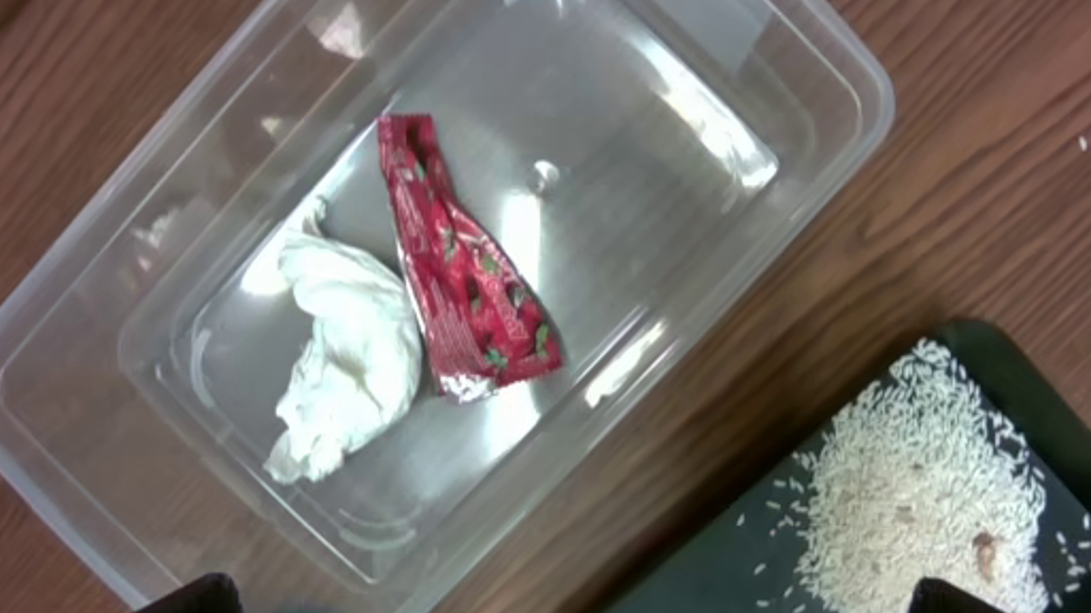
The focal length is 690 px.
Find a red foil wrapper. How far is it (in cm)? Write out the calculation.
Position in the image: (494, 350)
Edges: (409, 116), (505, 385)
Span in the image = sqrt((505 - 409)^2 + (385 - 116)^2) = 286 px
Real span: about 12.8 cm
Distance from the camera = focal length * real span / span in the image = 690 * 12.8 / 286 = 30.9 cm
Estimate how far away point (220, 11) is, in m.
0.34
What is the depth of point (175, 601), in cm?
8.2
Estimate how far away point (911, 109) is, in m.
0.33
